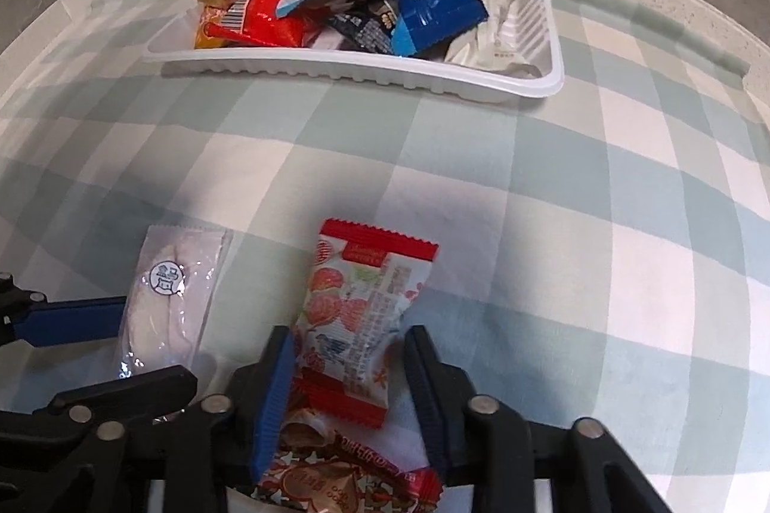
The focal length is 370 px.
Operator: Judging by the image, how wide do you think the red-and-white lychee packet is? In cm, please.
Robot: 3.4
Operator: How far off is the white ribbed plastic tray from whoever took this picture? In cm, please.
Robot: 19.0
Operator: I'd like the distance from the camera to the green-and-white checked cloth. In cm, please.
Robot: 12.7
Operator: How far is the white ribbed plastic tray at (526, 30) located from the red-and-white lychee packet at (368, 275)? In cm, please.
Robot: 19.8
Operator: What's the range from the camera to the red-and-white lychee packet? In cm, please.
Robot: 12.7
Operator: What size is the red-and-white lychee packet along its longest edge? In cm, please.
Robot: 6.8
